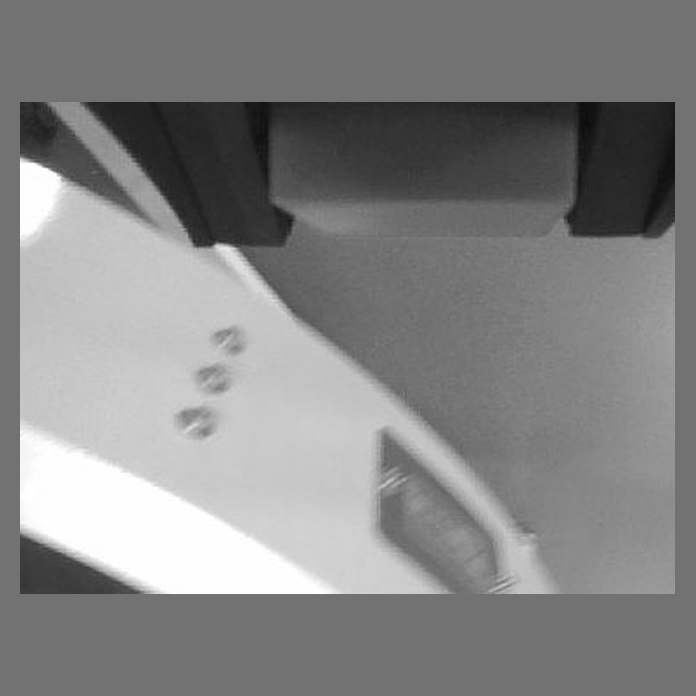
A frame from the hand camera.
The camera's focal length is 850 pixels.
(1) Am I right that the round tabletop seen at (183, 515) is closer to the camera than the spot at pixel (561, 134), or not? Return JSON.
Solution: {"value": false}
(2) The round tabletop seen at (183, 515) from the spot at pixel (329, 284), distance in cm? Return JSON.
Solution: {"value_cm": 76.6}
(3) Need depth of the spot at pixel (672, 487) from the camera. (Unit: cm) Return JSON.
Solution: {"value_cm": 136.3}
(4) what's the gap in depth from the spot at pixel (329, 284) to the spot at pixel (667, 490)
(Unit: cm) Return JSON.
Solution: {"value_cm": 19.8}
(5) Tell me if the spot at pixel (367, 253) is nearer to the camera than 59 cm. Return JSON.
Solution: {"value": false}
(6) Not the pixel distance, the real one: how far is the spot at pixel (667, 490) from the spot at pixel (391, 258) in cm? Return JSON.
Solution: {"value_cm": 62.9}
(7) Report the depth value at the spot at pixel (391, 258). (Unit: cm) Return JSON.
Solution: {"value_cm": 114.2}
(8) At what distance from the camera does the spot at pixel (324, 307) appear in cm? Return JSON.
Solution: {"value_cm": 118.6}
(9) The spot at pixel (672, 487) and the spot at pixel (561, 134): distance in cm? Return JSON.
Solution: {"value_cm": 138.6}
